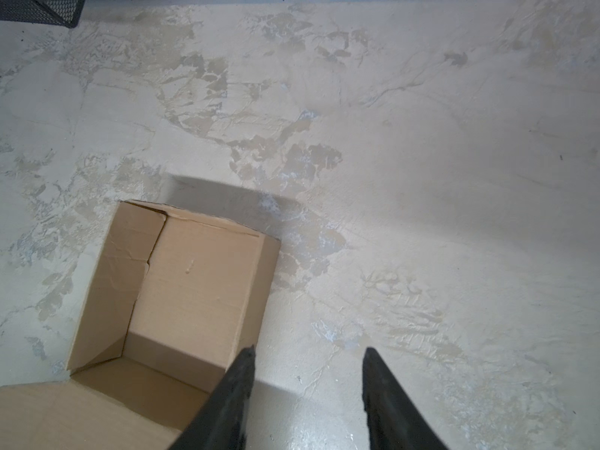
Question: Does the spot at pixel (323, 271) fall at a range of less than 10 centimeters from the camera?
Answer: no

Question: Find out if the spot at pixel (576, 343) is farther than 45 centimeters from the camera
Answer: no

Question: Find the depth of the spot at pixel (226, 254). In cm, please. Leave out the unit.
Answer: 27.4

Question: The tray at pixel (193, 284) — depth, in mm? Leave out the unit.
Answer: 277

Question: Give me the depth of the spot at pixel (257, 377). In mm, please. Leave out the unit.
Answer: 245

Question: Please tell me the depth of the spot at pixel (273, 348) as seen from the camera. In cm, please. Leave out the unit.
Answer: 24.6

